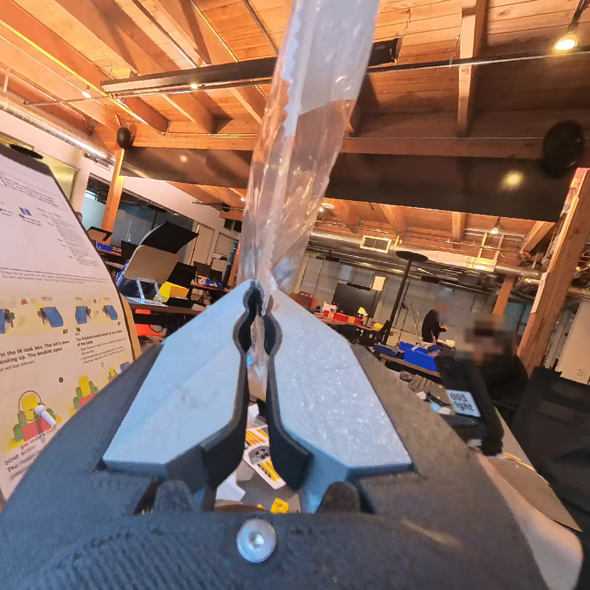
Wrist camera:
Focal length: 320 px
The z-distance from the camera to the spot at column 211, row 60 is 12 feet.
Between the spot at column 565, row 201 and the spot at column 480, row 59, the one more in the foreground is the spot at column 480, row 59.
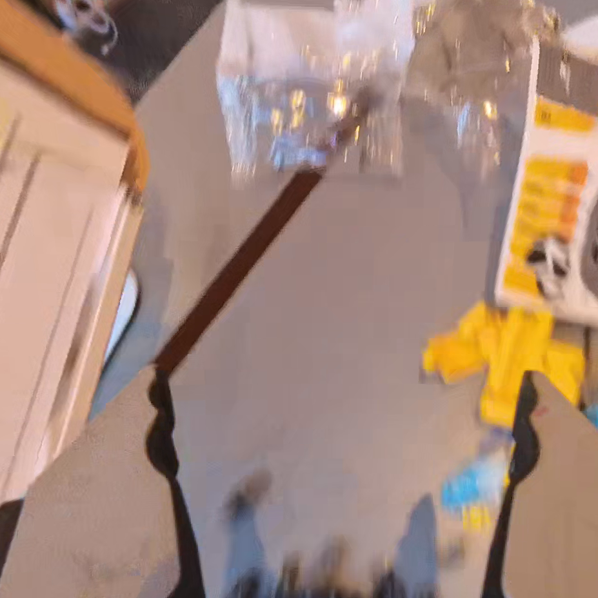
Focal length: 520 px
The z-distance from the camera to the spot at column 335, row 359 is 1 foot.
Between the spot at column 13, row 24 and the spot at column 276, row 35, the one more in the foreground is the spot at column 13, row 24.
